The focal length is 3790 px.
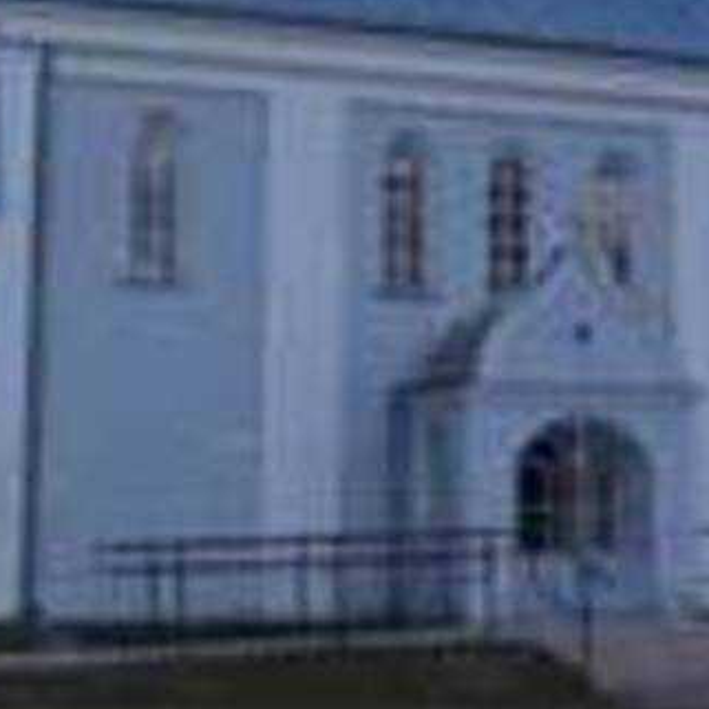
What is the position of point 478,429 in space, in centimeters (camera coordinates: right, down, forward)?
(138, 83, 4226)

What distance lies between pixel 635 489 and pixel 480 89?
5012 millimetres

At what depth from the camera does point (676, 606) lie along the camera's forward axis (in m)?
42.9

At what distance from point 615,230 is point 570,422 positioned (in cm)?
301

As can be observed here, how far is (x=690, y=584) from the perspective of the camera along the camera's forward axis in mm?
44058

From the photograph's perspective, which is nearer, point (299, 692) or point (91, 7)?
point (299, 692)

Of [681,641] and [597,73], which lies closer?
[681,641]

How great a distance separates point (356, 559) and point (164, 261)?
4.00 meters

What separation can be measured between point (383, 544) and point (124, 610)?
3252mm

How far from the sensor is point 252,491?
42631 millimetres

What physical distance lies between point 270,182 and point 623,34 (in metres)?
5.22

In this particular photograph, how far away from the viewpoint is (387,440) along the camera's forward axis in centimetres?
4351

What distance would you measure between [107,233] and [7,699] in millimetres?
10653

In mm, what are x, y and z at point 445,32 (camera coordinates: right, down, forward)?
(1047, -3732, 43793)

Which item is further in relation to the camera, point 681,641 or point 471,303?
point 471,303

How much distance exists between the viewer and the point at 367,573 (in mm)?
43091

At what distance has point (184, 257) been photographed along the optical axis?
140ft

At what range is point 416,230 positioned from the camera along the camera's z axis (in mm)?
44134

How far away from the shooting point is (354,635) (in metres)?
38.8

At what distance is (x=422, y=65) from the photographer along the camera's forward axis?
43.9 metres

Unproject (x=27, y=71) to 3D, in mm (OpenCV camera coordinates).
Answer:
(-3591, -3104, 41633)
